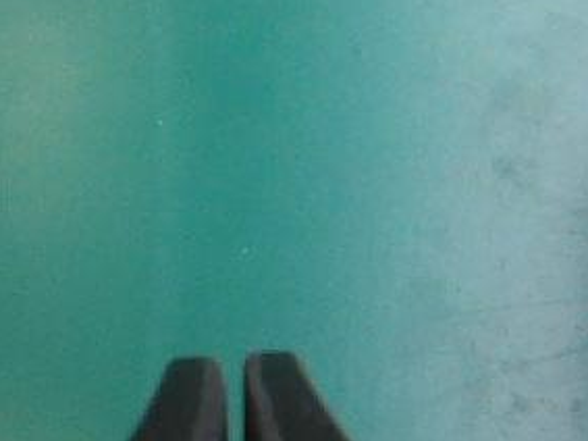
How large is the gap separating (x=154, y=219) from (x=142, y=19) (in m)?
0.084

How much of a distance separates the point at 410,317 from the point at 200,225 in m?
0.081

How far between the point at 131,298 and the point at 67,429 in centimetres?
5.0

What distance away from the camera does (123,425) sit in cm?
35.2

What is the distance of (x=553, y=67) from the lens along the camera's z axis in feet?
1.256

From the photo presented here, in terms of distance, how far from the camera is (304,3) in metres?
0.399

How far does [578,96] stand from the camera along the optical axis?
14.89 inches

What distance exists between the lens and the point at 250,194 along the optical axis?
1.231 ft

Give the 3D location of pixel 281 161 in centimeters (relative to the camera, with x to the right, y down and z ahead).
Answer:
(-0.5, -2.2, 37.9)

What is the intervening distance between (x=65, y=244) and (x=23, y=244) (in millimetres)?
16

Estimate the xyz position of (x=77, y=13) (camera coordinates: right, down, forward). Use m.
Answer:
(-0.087, -0.083, 0.405)

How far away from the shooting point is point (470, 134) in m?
0.377

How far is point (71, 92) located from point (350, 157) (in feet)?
0.366

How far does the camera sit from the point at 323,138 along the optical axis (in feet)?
1.248

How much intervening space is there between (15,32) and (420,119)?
0.541ft

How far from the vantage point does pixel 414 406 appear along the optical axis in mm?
348

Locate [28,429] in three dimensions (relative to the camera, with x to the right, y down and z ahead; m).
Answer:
(-0.092, 0.072, 0.354)

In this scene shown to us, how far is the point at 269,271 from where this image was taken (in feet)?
1.200
